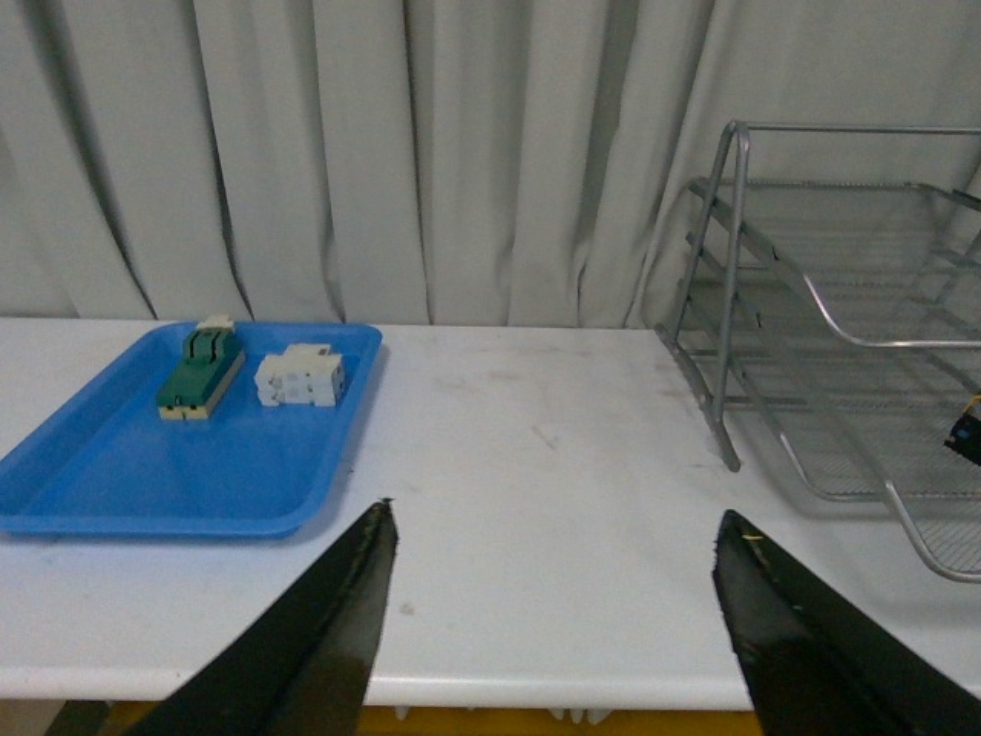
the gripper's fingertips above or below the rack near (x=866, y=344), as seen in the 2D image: below
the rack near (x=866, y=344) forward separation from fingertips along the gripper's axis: 269 millimeters
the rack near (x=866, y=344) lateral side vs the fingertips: right
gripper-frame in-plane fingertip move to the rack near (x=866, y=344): 233 millimeters to the right / 106 millimeters down
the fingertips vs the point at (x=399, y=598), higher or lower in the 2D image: higher
